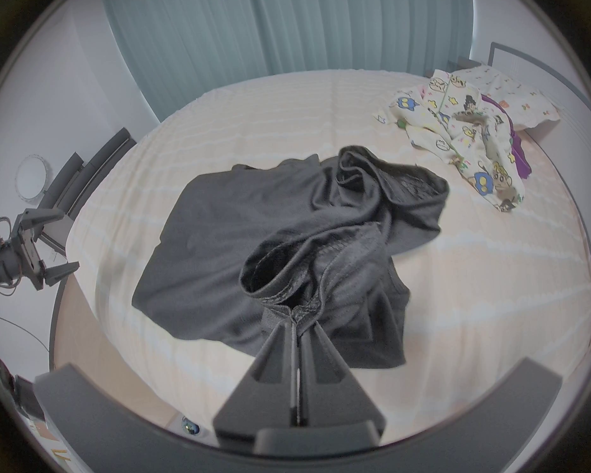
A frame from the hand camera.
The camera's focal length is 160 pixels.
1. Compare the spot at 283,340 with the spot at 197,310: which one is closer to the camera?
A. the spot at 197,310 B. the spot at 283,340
B. the spot at 283,340
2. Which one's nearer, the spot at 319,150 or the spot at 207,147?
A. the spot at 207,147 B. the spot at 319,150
B. the spot at 319,150
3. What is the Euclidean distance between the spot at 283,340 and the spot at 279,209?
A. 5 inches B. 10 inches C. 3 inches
A. 5 inches
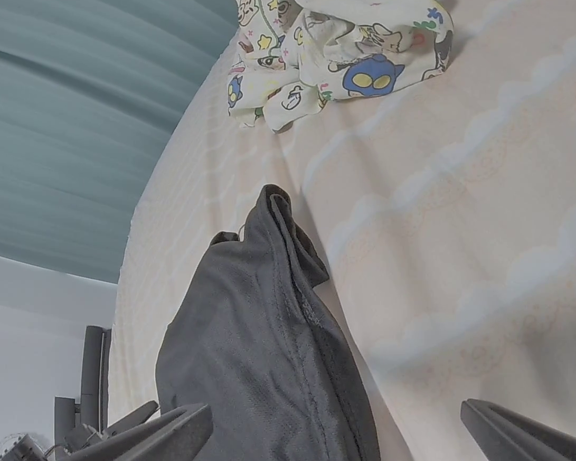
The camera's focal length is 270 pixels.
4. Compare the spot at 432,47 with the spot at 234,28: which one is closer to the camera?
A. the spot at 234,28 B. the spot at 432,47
B. the spot at 432,47
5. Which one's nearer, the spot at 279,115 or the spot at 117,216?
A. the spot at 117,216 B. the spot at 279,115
B. the spot at 279,115
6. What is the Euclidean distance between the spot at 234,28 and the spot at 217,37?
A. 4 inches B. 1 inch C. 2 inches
A. 4 inches
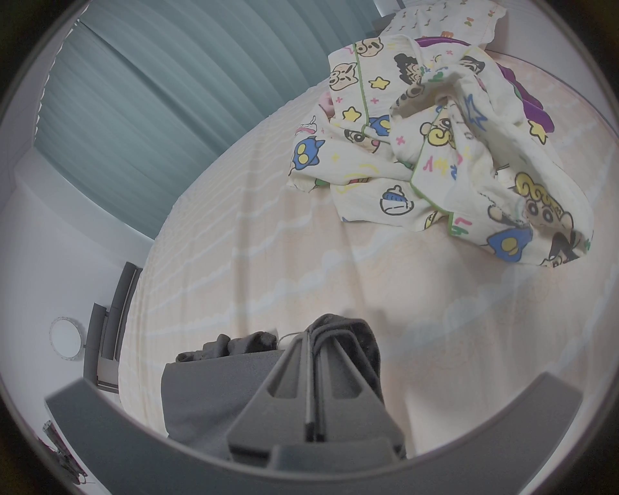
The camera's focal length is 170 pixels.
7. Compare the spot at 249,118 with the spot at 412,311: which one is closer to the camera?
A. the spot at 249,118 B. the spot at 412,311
B. the spot at 412,311
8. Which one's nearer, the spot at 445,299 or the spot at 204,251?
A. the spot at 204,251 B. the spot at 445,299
B. the spot at 445,299
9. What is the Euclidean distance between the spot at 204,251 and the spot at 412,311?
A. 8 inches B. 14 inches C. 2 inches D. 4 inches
B. 14 inches
